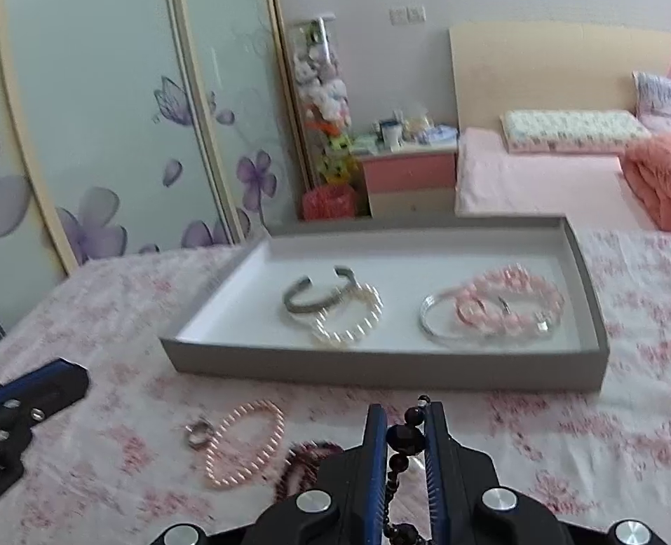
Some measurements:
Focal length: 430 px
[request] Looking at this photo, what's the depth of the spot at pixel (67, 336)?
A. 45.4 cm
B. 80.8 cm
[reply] A. 45.4 cm
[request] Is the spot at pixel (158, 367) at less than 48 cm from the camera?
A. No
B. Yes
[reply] B. Yes
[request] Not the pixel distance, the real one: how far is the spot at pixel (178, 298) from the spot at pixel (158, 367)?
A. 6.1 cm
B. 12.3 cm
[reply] B. 12.3 cm
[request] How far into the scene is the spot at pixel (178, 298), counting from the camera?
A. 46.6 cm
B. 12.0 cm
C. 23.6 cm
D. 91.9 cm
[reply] A. 46.6 cm
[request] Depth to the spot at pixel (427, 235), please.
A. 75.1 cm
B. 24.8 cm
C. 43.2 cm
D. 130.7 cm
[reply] C. 43.2 cm
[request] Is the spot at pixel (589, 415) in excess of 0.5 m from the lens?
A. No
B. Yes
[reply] A. No
